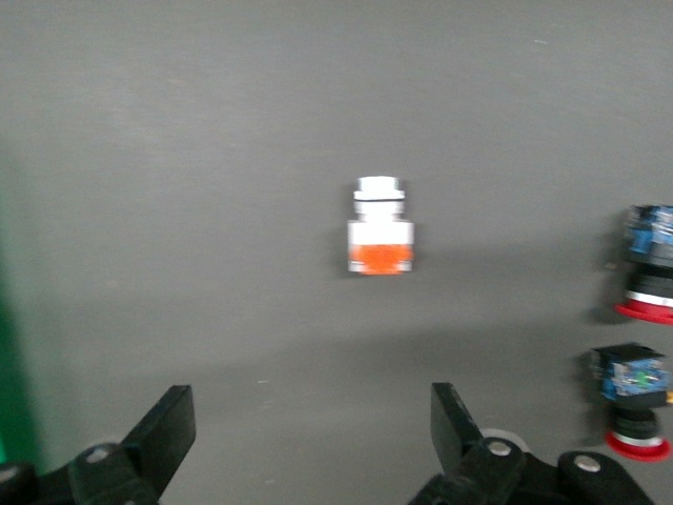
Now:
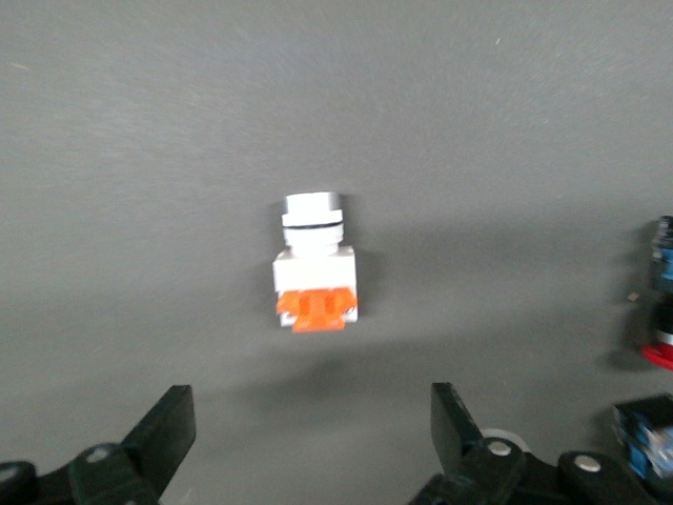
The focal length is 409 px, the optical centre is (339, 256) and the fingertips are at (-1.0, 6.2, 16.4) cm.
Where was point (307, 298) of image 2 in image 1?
[372, 251]
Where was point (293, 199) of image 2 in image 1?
[366, 180]
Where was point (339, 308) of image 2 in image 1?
[396, 260]
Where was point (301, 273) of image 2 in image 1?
[372, 232]
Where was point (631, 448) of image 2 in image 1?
[603, 380]
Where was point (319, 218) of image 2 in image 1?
[387, 194]
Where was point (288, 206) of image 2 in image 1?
[361, 185]
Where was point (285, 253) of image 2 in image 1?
[358, 219]
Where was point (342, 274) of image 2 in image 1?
[401, 235]
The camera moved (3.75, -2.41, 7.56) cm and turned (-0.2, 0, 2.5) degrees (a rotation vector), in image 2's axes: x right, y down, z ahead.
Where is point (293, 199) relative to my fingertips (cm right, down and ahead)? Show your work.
Same point in image 1: (366, 180)
Lens distortion: small
Corrected for the turn = (366, 180) rotated by (0.2, 0, -2.5) degrees = (363, 177)
Shift in x = 363 - 293 = 70 px
Pixels from centre = 363 - 339 = 24 px
Depth = (focal length * move right - pixels from centre * move ahead) / shift = (409 * 3.75 - 24 * 7.56) / 70 = (1533.75 - 181.44) / 70 = 1352.31 / 70 = 19.3 cm
Right of the camera = (x - centre x) * depth / focal length = (293 - 339) * 19.3 / 409 = -2.2 cm
Down from the camera = (y - centre y) * depth / focal length = (199 - 256) * 19.3 / 409 = -2.7 cm
Offset = (right, down, depth) - fingertips = (-2.2, -2.7, 19.3) - (-1.0, 6.2, 16.4) = (-1.2, -8.9, 2.9) cm
Between the fingers? no
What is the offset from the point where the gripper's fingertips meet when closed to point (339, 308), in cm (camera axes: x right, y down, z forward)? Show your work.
Same point in image 1: (396, 260)
Lens distortion: small
Corrected for the turn = (396, 260) rotated by (0.2, 0, -2.5) degrees = (396, 256)
Shift in x = 396 - 339 = 57 px
Pixels from centre = 396 - 339 = 57 px
Depth = (focal length * move right - pixels from centre * move ahead) / shift = (409 * 3.75 - 57 * 7.56) / 57 = (1533.75 - 430.92) / 57 = 1102.83 / 57 = 19.3 cm
Right of the camera = (x - centre x) * depth / focal length = (339 - 339) * 19.3 / 409 = 0.0 cm
Down from the camera = (y - centre y) * depth / focal length = (308 - 256) * 19.3 / 409 = 2.5 cm
Offset = (right, down, depth) - fingertips = (0.0, 2.5, 19.3) - (-1.0, 6.2, 16.4) = (1.0, -3.7, 2.9) cm
Between the fingers? no
